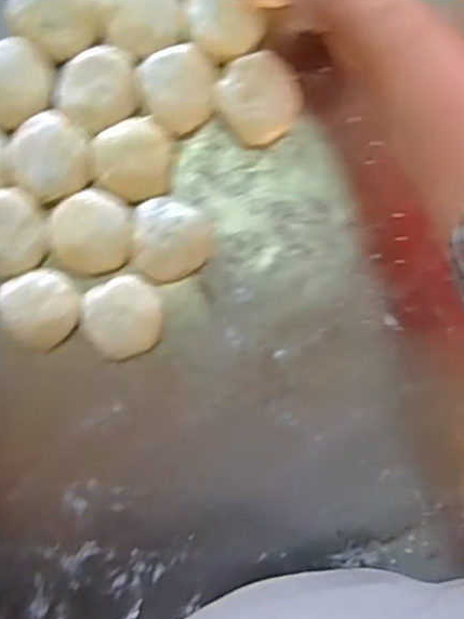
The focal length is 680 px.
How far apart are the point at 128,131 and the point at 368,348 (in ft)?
0.740

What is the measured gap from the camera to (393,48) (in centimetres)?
35.0

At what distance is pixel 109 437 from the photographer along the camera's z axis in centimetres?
48.5

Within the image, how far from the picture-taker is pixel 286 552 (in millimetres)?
486

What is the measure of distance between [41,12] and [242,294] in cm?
23.2

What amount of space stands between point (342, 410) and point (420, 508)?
0.091 metres

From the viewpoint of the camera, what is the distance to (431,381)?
489 millimetres

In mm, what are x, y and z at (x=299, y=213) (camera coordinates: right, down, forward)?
(48, -68, 489)

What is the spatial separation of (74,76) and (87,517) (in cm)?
30.4

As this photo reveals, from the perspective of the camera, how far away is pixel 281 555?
0.486 meters

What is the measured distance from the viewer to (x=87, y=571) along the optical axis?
18.93 inches

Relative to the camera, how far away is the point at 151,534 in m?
0.483

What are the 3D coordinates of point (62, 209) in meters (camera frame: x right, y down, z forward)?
(-0.113, -0.067, 0.465)

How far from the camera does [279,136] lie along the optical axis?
48.4 cm

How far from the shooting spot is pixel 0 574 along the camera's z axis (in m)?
0.479

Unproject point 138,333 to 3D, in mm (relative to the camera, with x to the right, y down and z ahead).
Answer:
(-63, 17, 468)

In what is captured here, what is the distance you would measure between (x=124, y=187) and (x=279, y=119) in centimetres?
11.7
